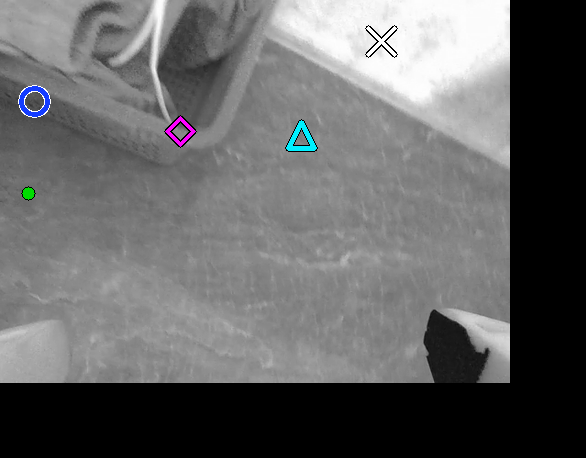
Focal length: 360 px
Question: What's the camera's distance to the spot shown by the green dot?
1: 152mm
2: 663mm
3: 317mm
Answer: 3

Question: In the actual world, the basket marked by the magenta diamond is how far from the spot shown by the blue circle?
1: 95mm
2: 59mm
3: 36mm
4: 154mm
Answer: 4

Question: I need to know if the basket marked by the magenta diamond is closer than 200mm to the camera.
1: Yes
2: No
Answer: 2

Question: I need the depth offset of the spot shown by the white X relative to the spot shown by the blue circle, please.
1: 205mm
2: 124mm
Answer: 1

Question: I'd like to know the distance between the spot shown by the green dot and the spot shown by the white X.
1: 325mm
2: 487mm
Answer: 2

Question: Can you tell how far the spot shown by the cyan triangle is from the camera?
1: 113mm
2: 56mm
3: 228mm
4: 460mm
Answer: 4

